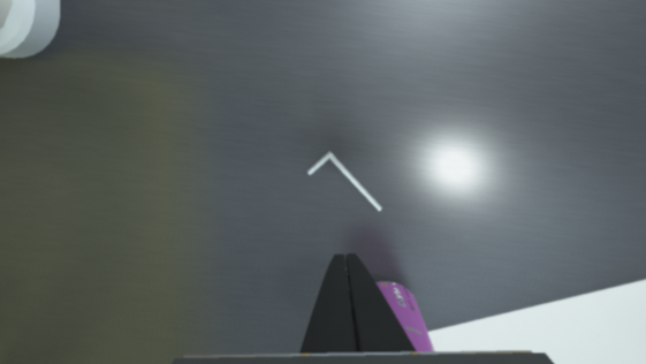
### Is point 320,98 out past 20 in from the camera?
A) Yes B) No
B

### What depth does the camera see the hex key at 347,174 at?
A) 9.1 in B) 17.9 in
A

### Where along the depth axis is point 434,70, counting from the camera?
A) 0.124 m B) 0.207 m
B

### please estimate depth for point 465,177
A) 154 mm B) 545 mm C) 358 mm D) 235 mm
D

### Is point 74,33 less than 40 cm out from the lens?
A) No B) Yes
B

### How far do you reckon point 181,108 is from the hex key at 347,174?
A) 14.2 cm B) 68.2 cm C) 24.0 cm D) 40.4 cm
A

